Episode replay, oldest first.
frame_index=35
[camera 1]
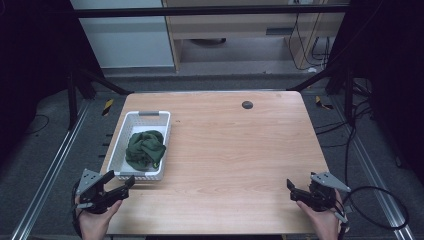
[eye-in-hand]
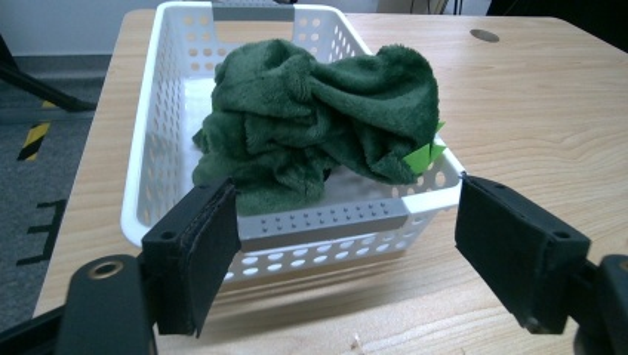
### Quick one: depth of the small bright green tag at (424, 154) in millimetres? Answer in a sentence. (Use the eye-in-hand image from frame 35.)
It's 185 millimetres away.

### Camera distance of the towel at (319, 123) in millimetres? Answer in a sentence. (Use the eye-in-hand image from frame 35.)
The camera is 205 millimetres from the towel at (319, 123).

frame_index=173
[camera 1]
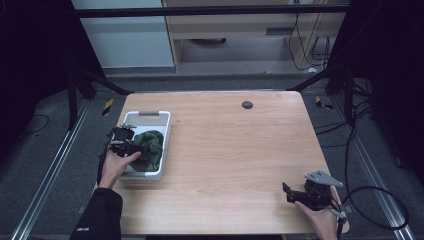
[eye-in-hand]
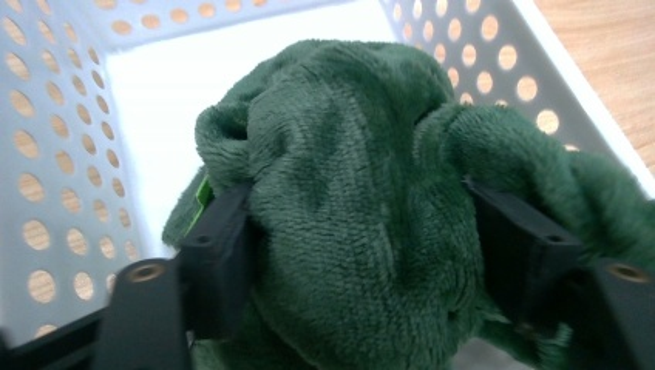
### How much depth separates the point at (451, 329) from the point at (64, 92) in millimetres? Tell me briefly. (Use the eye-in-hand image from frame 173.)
Something like 48 millimetres.

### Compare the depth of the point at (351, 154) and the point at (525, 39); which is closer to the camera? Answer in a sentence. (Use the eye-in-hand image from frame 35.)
The point at (351, 154) is closer to the camera.

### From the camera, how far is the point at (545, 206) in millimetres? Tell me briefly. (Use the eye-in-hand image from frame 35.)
Around 275 millimetres.

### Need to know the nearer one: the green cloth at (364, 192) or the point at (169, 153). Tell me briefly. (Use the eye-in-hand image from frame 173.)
Looks like the green cloth at (364, 192).

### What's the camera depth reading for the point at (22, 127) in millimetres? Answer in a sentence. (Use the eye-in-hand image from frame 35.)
It's about 1086 millimetres away.

